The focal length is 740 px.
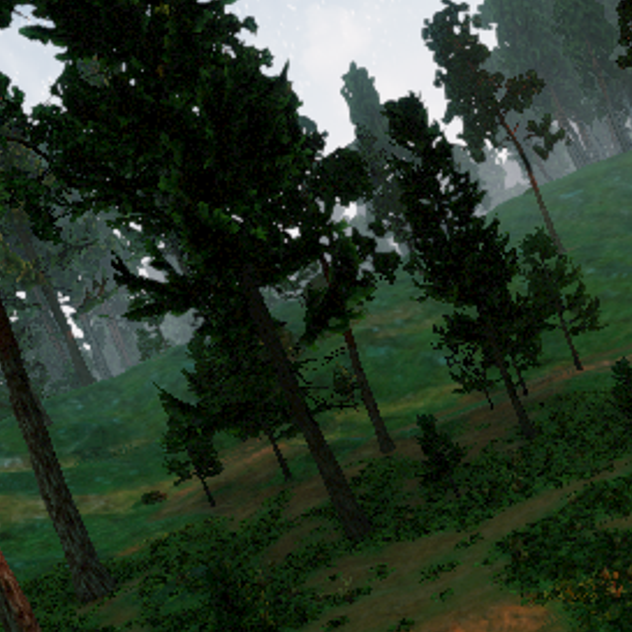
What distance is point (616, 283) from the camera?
5747 cm

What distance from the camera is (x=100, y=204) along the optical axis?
98.9ft

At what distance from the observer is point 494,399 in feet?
144

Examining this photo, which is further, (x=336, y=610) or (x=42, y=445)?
(x=42, y=445)

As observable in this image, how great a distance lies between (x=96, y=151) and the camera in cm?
2980

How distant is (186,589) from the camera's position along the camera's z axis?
27704 millimetres

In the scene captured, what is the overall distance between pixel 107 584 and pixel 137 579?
1198mm

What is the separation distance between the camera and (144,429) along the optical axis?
63.3 metres

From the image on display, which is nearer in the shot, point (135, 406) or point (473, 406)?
point (473, 406)

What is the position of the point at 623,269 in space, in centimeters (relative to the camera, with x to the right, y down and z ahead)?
(2536, -363, 5900)

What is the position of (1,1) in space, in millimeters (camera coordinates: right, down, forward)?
(-12349, -12375, 32032)

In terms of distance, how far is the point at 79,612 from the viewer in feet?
95.6

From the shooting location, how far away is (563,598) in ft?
57.8

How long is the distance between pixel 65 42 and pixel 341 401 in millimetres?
30618

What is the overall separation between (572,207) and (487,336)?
165ft

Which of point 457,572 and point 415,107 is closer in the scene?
point 457,572

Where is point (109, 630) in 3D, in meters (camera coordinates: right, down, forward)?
(-7.16, 11.20, 26.06)

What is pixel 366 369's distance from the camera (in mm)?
59157

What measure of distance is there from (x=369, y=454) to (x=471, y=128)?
119 ft

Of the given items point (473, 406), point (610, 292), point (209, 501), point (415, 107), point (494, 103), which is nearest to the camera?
point (415, 107)

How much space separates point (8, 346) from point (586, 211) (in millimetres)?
60933

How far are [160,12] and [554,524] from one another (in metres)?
20.8

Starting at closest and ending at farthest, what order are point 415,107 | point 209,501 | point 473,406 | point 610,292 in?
1. point 415,107
2. point 209,501
3. point 473,406
4. point 610,292
